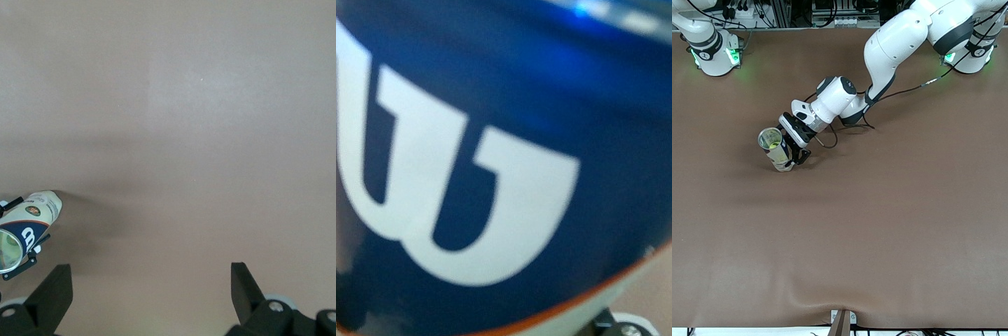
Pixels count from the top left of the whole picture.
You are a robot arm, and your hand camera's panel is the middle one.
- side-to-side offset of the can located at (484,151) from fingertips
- 12mm right
